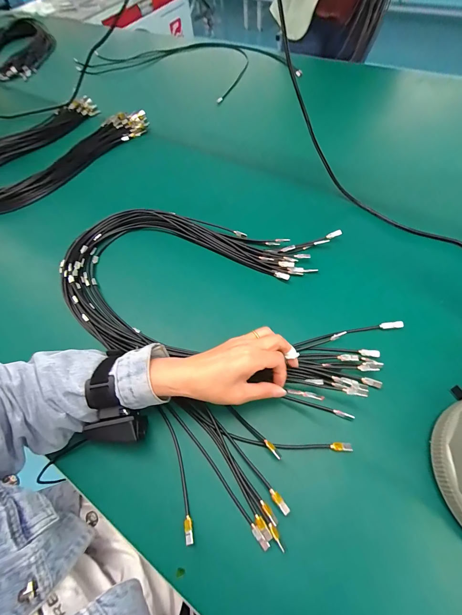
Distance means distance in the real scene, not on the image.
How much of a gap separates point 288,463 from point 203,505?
10.6 cm

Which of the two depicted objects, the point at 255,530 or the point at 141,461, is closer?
the point at 255,530

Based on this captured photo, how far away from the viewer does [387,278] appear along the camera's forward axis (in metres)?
0.45

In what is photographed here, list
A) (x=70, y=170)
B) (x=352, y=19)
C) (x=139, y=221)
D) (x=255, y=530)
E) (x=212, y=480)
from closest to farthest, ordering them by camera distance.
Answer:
(x=255, y=530)
(x=212, y=480)
(x=139, y=221)
(x=70, y=170)
(x=352, y=19)

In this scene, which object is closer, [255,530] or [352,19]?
[255,530]

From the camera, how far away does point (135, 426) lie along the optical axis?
0.998ft

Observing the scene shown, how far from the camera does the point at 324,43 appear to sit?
41.72 inches

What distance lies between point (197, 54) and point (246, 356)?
4.293 ft

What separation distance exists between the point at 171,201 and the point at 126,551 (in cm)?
100.8

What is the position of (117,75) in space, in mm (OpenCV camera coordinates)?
(-409, -838, 980)

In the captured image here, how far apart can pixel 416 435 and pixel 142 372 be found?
31.8 centimetres

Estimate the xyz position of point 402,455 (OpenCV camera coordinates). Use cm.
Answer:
(18.8, 16.3, 29.9)

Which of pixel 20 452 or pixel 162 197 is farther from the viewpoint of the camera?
pixel 162 197

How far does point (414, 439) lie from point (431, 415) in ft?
0.13

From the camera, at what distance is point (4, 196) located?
606mm

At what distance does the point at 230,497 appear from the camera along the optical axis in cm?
30.5

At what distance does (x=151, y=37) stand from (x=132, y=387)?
1.44 meters

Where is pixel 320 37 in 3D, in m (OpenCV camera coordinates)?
(0.347, -1.051, 1.057)

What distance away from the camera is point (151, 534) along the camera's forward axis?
29.5 cm

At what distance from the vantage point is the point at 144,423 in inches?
13.77

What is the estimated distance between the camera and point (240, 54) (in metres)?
1.03

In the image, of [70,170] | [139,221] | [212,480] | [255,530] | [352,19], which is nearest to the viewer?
[255,530]

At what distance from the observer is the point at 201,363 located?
0.979 feet
